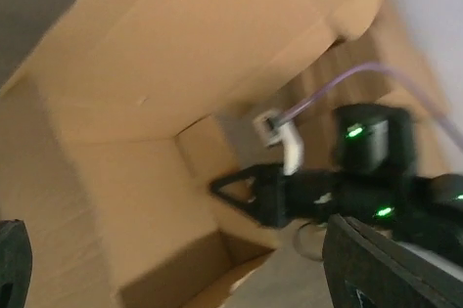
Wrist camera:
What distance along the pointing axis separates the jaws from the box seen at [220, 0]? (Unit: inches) Approximately 8.3 in.
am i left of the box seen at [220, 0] Yes.
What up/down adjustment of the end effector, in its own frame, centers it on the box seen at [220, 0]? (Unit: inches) Up 0.8 in.
